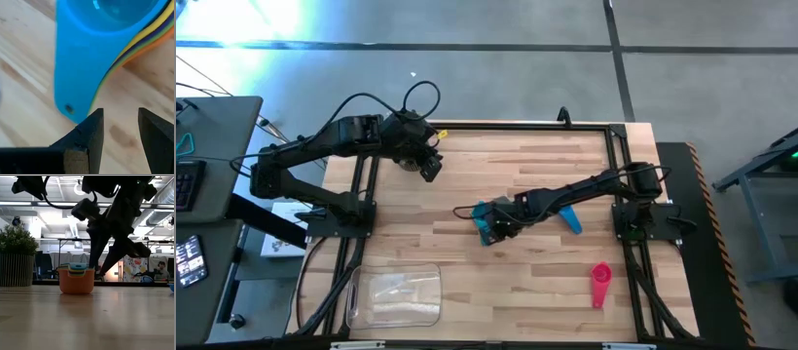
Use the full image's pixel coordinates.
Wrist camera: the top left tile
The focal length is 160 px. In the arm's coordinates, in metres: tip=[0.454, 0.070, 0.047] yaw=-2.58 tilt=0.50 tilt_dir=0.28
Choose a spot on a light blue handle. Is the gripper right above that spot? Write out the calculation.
Light blue handle: pixel (75, 68)
Where the gripper would land: (142, 97)
Offset right in the picture ~ -0.022 m
Offset up in the picture ~ 0.034 m
Picture right, in the arm's axes = (cos(yaw), sin(yaw)) = (cos(-2.58), sin(-2.58)) = (-0.846, -0.533)
Picture up, in the arm's axes = (-sin(yaw), cos(yaw)) = (0.533, -0.846)
Move = offset right * picture right + offset up * picture up = -0.022 * (-0.846, -0.533) + 0.034 * (0.533, -0.846) = (0.037, -0.017) m
Goal = tip + move = (0.454, 0.070) + (0.037, -0.017) = (0.491, 0.053) m
Distance to move = sqrt(0.037**2 + (-0.017)**2) = 0.041 m
Lined up (within 0.02 m)? 0.041 >= 0.02, so no
